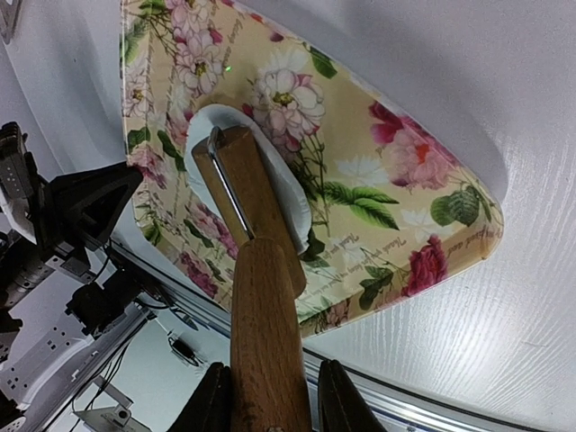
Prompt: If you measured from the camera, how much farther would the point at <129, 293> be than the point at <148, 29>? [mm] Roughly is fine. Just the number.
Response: 374

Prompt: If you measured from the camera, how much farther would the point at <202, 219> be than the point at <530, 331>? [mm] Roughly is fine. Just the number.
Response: 113

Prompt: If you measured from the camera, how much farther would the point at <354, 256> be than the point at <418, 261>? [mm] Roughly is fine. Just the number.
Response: 28

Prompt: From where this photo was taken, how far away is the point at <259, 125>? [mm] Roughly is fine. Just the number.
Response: 142

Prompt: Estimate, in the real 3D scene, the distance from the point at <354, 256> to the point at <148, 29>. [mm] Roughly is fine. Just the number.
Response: 169

